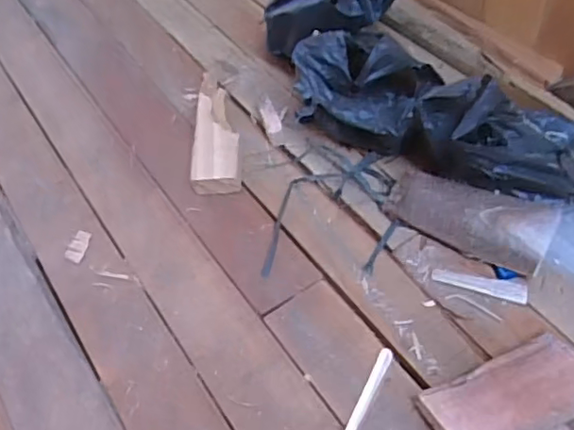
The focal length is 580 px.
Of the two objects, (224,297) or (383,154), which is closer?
(224,297)

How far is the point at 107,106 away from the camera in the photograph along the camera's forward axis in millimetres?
858

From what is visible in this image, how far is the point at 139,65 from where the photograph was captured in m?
0.92

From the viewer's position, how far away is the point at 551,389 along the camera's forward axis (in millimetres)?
520

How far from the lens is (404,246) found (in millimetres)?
671

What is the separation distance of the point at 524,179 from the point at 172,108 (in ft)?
1.57

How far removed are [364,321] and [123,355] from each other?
0.26m

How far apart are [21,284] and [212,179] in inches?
10.27

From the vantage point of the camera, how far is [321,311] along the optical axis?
0.63 metres

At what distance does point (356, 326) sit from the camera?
24.31 inches

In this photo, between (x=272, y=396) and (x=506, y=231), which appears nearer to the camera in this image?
(x=272, y=396)

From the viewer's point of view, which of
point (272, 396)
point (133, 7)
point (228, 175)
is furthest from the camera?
point (133, 7)

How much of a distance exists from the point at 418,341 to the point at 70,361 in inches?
14.42

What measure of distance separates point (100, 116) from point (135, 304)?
1.076ft

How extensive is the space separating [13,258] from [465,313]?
1.742 ft

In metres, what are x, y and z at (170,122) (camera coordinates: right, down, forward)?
(-0.165, -0.132, 0.818)

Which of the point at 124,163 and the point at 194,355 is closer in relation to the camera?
the point at 194,355

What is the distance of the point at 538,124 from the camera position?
0.72 m

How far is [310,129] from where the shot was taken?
0.79 meters

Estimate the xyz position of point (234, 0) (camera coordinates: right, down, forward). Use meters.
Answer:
(-0.088, -0.360, 0.972)

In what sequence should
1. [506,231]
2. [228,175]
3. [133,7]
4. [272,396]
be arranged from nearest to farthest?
1. [272,396]
2. [506,231]
3. [228,175]
4. [133,7]

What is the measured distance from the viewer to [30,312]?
650 mm

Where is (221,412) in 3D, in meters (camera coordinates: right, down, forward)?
(-0.065, 0.197, 0.576)
